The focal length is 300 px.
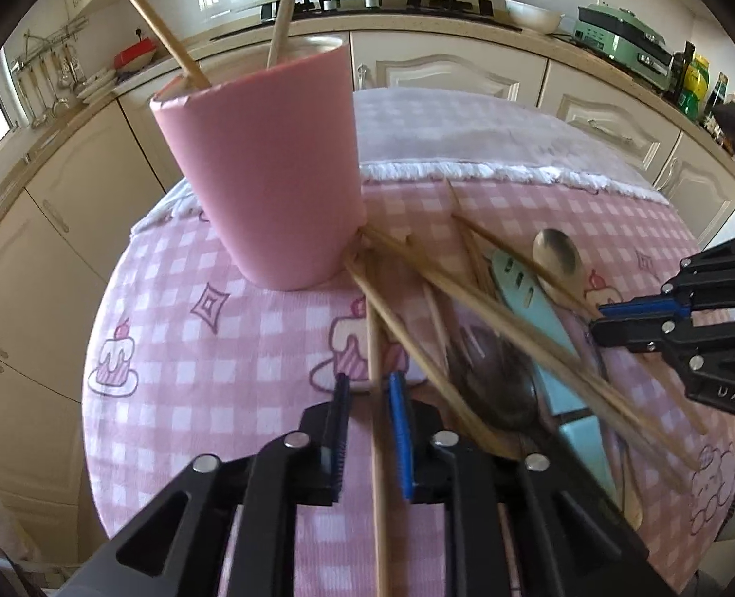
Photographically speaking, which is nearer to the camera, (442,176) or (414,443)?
(414,443)

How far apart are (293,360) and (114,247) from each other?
107.6 cm

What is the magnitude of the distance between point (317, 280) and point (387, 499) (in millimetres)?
109

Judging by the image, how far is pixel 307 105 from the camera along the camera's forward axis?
81 mm

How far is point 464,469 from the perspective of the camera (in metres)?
0.064

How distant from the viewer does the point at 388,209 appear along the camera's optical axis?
0.182 meters

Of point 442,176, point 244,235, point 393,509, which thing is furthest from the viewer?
point 442,176

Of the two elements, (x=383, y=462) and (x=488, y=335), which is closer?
(x=383, y=462)

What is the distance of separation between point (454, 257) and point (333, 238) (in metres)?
0.067

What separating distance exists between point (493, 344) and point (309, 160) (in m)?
0.111

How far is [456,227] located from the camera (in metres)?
0.172

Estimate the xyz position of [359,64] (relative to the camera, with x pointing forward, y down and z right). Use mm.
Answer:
(496, -500, -17)

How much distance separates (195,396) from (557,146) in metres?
0.358

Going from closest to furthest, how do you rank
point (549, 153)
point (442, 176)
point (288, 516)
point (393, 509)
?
point (288, 516) < point (393, 509) < point (442, 176) < point (549, 153)

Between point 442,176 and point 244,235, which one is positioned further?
point 442,176

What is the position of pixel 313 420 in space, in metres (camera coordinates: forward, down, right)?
(0.093, 0.040, -0.018)

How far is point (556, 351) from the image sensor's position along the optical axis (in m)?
0.118

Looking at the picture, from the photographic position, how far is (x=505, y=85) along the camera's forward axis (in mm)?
457

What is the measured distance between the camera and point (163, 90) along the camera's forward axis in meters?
0.080

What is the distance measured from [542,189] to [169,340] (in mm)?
274

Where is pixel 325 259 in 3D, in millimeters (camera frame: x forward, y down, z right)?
(145, -19, -21)

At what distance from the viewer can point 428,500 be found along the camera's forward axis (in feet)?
0.212

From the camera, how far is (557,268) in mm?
140
